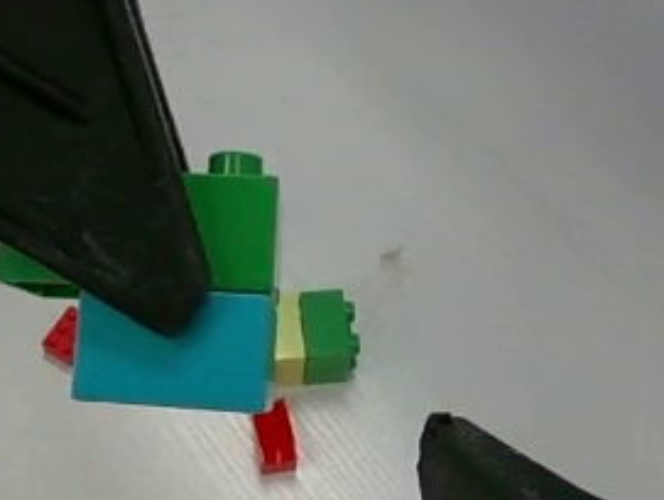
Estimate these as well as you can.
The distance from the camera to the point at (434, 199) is 49.1 cm.
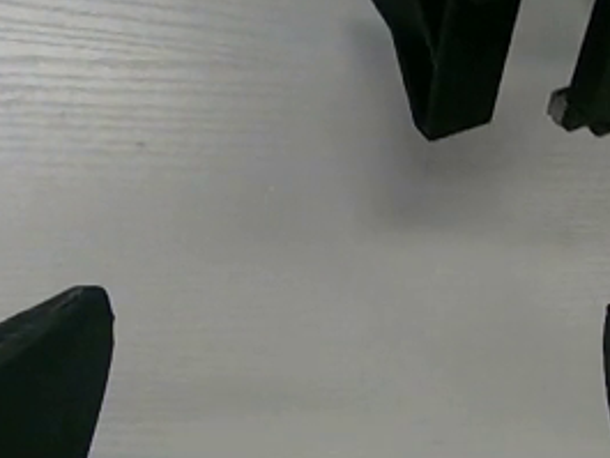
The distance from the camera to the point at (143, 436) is 30.6 cm.
